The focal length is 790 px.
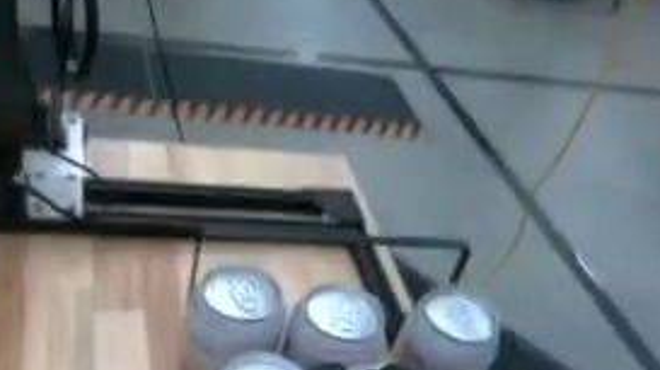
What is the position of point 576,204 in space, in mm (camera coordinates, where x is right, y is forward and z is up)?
(885, 2873, -76)

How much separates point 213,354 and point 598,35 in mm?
4378

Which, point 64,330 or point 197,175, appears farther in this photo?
point 197,175

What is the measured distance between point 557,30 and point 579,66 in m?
0.456

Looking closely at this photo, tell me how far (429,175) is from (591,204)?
2.045 feet

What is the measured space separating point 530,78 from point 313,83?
1171 mm

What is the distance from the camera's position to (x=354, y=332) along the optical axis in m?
0.496

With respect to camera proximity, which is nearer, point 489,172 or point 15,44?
point 15,44

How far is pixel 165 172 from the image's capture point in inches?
34.71

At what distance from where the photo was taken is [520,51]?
13.104ft

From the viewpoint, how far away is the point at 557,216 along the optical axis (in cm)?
275.4

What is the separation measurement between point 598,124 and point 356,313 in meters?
3.227

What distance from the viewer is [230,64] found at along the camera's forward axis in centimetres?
310.1

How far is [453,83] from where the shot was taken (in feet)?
11.414

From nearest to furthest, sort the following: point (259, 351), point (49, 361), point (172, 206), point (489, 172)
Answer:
point (259, 351)
point (49, 361)
point (172, 206)
point (489, 172)

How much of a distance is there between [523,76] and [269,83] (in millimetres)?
1334

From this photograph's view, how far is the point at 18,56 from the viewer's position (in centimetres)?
67.8

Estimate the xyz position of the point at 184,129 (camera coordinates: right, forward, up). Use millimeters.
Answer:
(-482, 2613, 179)

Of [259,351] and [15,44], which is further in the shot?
[15,44]

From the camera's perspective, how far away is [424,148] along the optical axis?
2.921m

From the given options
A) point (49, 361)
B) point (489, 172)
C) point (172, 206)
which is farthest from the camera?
point (489, 172)

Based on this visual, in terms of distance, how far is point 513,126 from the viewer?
10.700 ft

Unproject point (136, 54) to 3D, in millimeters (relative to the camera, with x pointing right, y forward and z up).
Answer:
(-722, 2952, 479)
